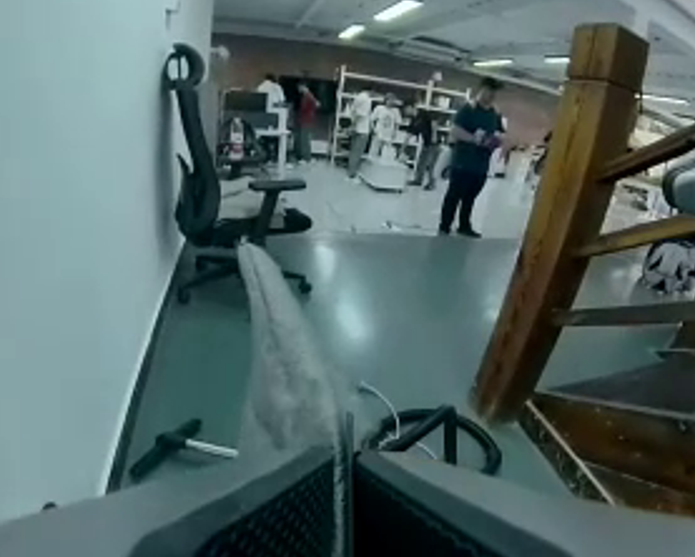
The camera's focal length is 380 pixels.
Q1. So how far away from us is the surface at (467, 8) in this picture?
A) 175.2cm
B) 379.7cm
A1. B)

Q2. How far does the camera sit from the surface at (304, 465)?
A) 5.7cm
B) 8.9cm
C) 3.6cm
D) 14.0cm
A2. B)

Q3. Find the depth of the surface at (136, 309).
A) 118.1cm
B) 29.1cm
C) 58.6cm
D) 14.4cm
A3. A)

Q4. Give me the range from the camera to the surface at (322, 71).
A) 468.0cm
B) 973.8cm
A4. A)

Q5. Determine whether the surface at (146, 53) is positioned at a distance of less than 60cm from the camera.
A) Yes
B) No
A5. B)

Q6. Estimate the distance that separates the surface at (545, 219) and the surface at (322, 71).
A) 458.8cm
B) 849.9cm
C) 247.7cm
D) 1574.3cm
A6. A)

